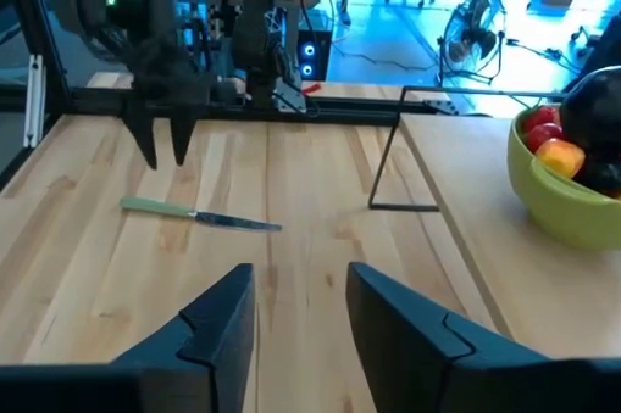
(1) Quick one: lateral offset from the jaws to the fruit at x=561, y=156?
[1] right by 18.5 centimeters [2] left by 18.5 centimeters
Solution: [1]
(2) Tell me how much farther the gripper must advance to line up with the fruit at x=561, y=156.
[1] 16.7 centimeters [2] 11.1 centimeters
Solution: [1]
